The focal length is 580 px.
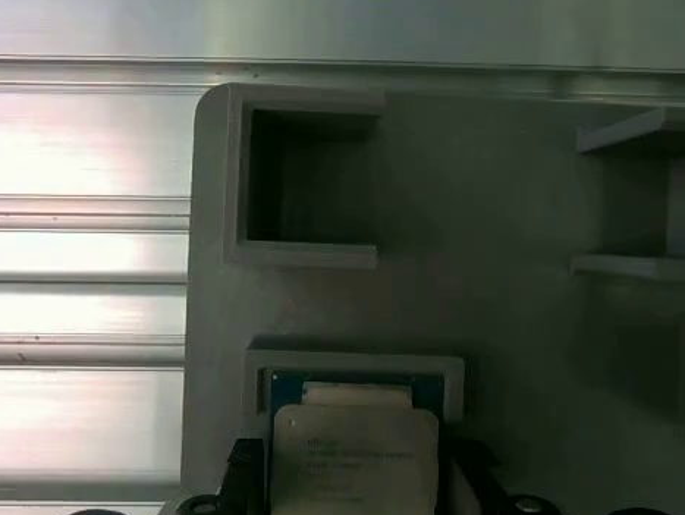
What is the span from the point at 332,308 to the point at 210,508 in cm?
6.5

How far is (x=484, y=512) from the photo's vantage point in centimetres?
11.8

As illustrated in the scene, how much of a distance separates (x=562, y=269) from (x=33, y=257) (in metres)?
0.151

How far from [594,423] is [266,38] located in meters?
0.145

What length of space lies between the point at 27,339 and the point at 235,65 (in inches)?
3.93

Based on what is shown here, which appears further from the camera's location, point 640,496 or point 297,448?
point 640,496

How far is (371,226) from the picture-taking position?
162 mm

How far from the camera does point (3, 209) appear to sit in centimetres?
16.2

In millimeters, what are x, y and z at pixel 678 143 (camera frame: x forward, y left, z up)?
(144, -82, 28)

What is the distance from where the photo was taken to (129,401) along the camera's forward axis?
16.7 centimetres

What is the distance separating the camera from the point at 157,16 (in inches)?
6.34

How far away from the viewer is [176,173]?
16.4 cm

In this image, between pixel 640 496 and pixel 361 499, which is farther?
pixel 640 496

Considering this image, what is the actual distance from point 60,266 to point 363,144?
93 millimetres

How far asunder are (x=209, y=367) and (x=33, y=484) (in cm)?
6.5

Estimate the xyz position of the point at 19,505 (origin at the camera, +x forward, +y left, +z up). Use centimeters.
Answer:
(16.7, 9.4, -7.3)

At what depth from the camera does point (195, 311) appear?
0.161 metres

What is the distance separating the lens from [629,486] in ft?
0.564

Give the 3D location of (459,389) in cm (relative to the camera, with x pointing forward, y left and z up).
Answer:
(15.5, -3.1, -3.4)

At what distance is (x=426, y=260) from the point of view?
0.163 meters
